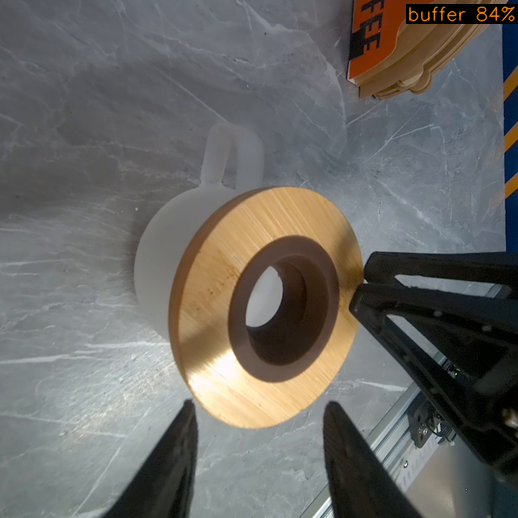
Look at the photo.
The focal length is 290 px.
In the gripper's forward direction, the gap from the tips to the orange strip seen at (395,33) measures 212 mm.
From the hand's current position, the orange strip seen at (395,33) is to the right.
